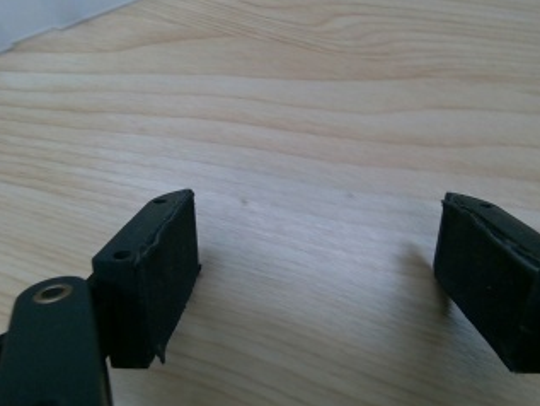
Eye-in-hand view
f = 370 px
> What depth does the camera see the translucent plastic case @ [28, 17] at, in inches?
6.2
> Report the depth value at the point at [539, 70]. Answer in inches.
5.6
> Depth reading at the point at [132, 355], in inches?
2.7
> What distance is the point at [505, 224] from the camera at, in inches?
2.9
> How much distance separates the camera from the point at [367, 24], in inches?
6.1
> For this image, determine the depth of the point at [82, 207]. Answer in inches.
4.6
> What's nearer the camera in this picture, the point at [534, 282] or the point at [295, 162]?
point at [534, 282]
